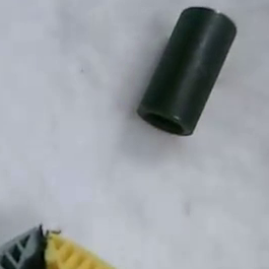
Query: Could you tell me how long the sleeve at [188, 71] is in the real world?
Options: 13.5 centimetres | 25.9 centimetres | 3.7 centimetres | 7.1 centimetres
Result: 3.7 centimetres
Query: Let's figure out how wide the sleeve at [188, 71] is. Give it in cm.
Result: 1.7 centimetres
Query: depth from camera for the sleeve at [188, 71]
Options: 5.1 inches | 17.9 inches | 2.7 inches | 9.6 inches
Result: 5.1 inches
